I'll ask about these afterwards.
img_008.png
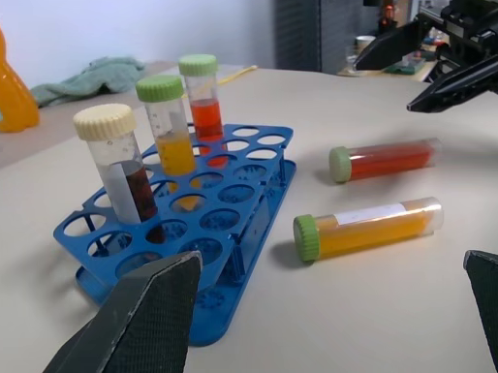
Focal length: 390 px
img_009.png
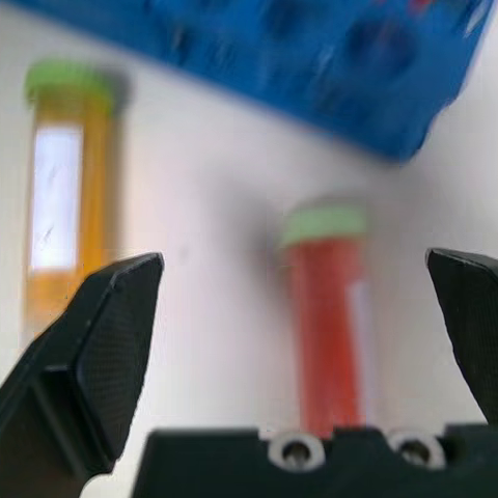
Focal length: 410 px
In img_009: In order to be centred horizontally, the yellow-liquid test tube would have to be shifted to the right.
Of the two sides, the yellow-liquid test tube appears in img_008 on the right.
